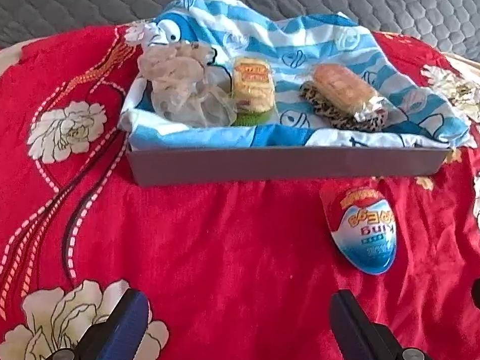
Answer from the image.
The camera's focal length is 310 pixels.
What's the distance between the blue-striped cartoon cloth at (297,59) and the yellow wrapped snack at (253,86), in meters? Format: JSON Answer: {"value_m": 0.153}
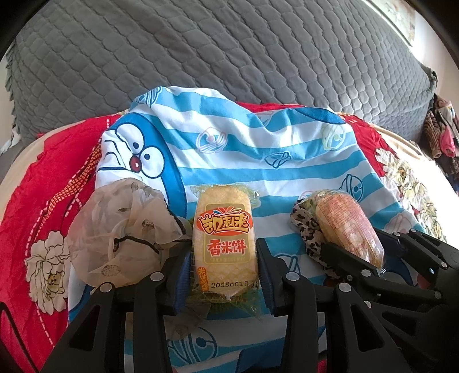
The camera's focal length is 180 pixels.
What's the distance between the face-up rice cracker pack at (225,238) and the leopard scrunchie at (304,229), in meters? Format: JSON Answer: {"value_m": 0.076}
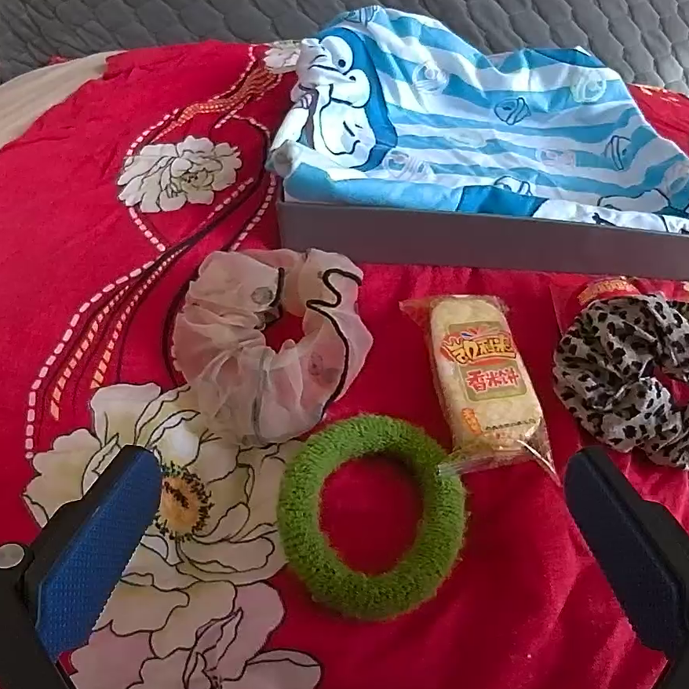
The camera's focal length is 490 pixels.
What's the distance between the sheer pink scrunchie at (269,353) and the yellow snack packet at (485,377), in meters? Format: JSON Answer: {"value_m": 0.089}
